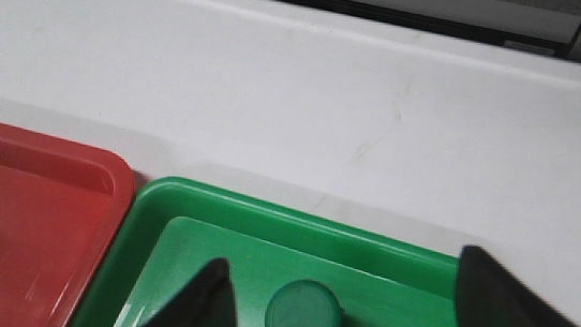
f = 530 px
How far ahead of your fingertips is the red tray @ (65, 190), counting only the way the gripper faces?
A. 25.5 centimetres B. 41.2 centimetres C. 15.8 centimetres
A
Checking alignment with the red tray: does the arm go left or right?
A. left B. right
A
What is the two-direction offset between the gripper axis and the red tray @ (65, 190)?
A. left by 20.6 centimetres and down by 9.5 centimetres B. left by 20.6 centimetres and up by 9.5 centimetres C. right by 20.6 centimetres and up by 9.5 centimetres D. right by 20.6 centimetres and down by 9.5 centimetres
A
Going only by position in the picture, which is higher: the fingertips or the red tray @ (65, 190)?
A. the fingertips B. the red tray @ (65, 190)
B
